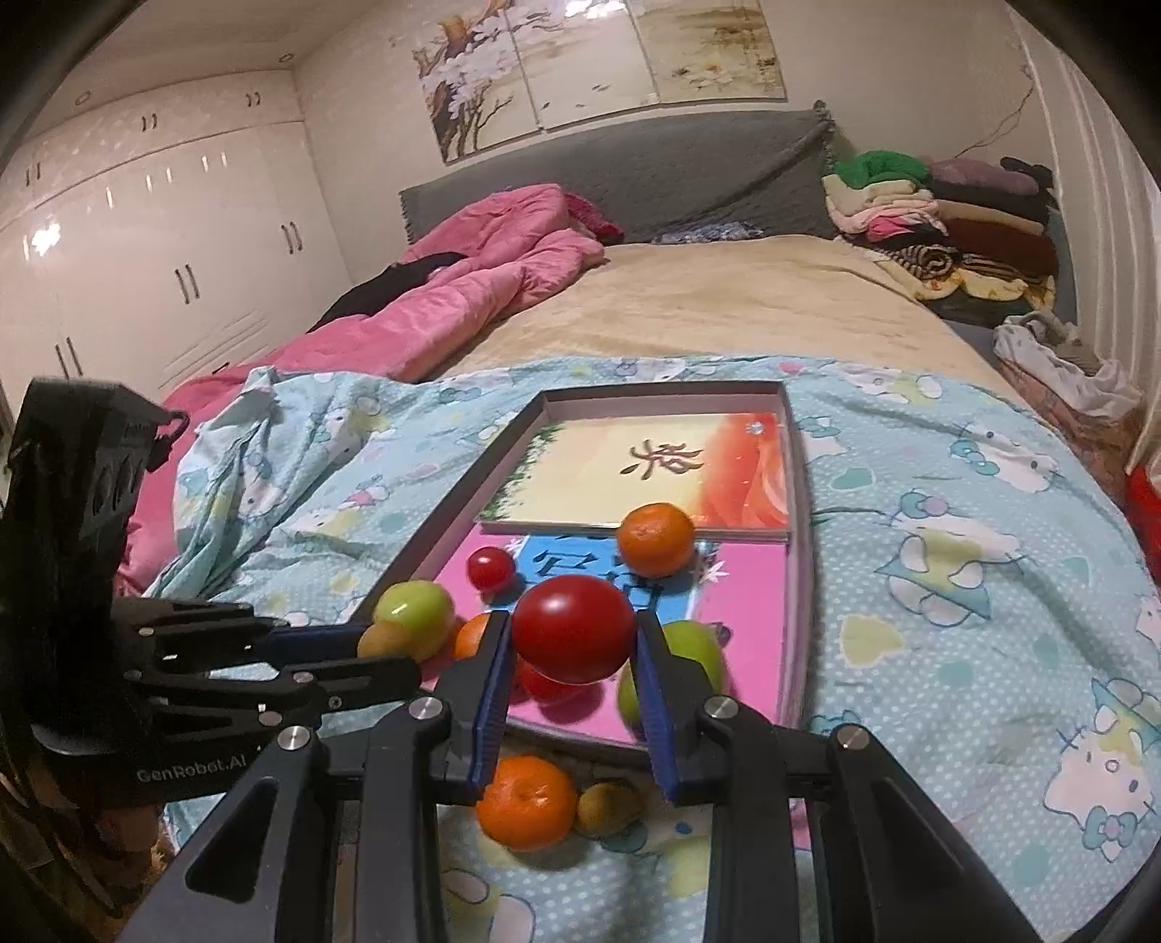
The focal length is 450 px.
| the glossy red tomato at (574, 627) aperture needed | 0.031m |
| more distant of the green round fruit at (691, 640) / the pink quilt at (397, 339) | the pink quilt |
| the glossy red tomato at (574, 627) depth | 0.102m |
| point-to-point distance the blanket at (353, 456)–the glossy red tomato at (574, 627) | 0.477m |
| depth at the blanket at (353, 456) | 0.486m |
